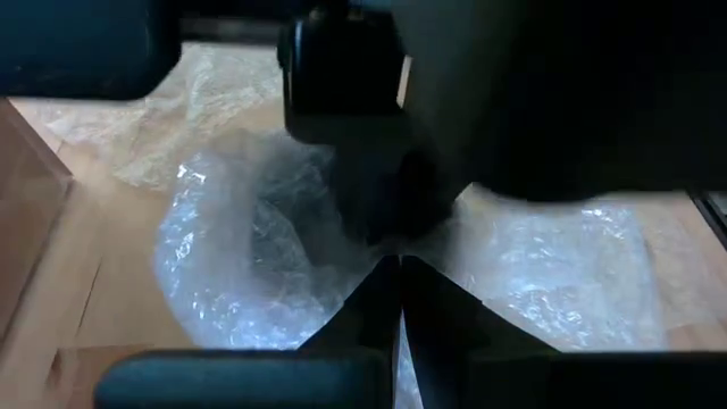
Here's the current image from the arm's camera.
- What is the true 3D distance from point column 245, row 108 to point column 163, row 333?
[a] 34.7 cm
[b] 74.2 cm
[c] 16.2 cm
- c
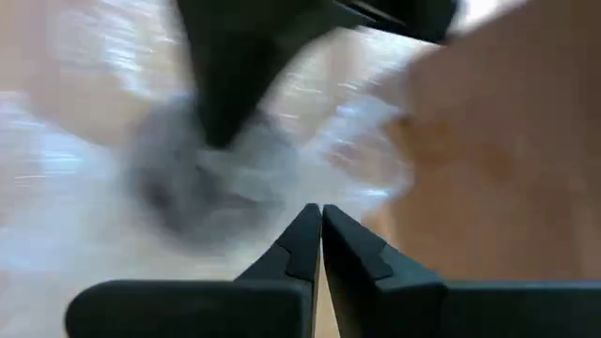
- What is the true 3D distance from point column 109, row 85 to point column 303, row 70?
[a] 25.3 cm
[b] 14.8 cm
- b
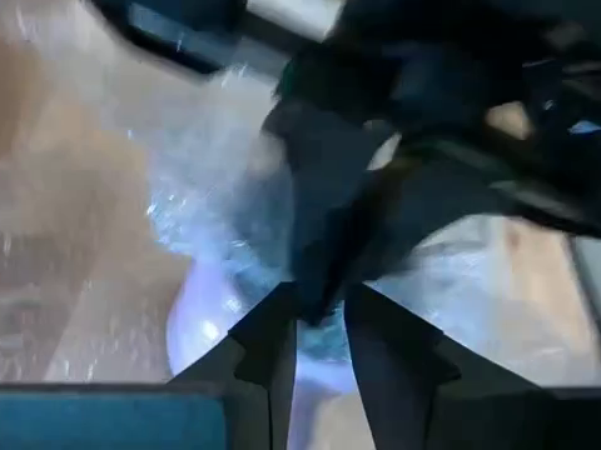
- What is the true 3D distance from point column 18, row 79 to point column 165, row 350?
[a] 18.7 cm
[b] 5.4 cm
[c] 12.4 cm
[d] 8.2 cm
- a
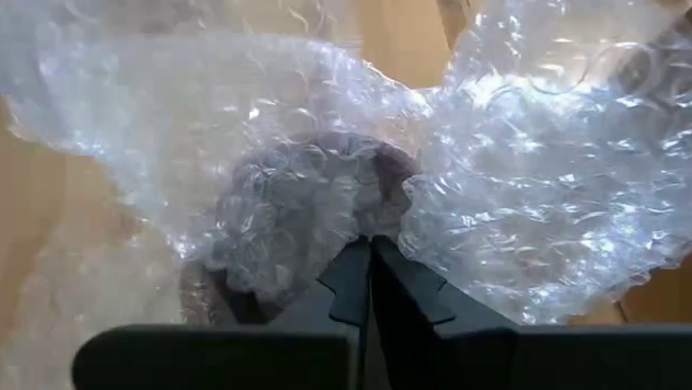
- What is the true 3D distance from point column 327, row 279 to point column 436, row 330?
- 2.7 cm
